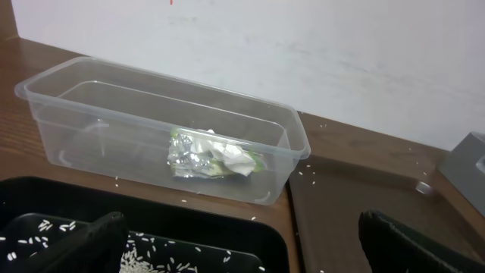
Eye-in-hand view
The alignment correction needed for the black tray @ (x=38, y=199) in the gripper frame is 19.8 cm left and 8.5 cm down.
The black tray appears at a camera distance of 23.5 cm.
